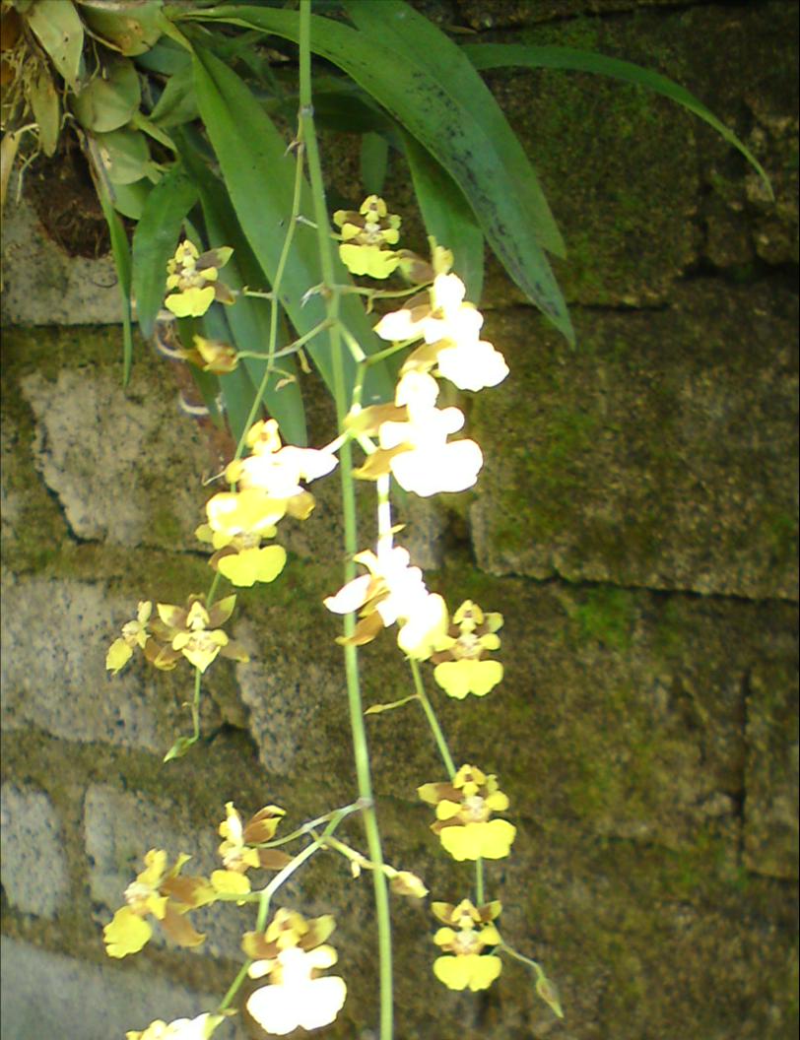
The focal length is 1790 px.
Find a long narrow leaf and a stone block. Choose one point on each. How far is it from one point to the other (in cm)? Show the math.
Long narrow leaf: at (438, 134), depth ≈ 70.2 cm
Stone block: at (648, 446), depth ≈ 88.2 cm
Difference across the image ≈ 15.7 cm
Depth difference = 88.2 - 70.2 = 18.0 cm
Distance = √(difference across the image² + depth difference²) = √(15.7² + 18.0²) = 23.9 cm
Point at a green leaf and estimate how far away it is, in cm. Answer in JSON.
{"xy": [272, 210], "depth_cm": 72.2}
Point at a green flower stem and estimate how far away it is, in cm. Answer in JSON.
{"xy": [277, 297], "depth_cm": 66.3}
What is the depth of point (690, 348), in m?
0.869
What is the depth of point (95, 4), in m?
0.781
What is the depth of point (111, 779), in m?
1.065
